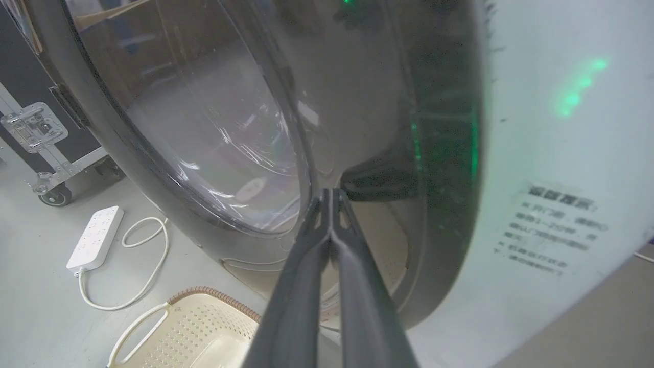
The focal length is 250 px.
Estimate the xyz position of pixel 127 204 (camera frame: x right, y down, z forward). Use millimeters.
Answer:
(-732, 83, 913)

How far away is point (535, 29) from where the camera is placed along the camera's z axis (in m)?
0.067

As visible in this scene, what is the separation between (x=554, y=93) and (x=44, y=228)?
4.524 feet

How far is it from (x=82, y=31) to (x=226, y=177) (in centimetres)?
22.1

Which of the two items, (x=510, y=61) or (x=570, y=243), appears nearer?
(x=510, y=61)

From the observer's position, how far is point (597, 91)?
67mm

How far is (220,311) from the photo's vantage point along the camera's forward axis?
18.56 inches

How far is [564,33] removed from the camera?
6.4 centimetres

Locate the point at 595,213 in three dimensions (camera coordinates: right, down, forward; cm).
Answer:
(9.7, 1.2, 8.5)

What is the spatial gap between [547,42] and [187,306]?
569 mm

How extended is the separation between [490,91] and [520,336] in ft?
0.521

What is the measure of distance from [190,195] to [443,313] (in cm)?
33.0

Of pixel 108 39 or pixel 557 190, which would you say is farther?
pixel 108 39

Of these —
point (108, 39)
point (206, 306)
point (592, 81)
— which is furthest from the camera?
point (206, 306)

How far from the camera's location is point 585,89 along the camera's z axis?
0.068m

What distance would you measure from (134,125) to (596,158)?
0.425 meters

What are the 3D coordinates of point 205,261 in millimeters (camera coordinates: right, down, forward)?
(-324, 217, 674)

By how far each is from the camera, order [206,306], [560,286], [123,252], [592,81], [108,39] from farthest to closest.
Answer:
1. [123,252]
2. [206,306]
3. [108,39]
4. [560,286]
5. [592,81]

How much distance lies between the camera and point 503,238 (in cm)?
11.3

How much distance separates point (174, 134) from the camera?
13.78 inches

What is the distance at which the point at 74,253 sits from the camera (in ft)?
2.376

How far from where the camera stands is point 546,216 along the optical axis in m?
0.096

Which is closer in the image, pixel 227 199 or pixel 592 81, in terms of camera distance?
pixel 592 81
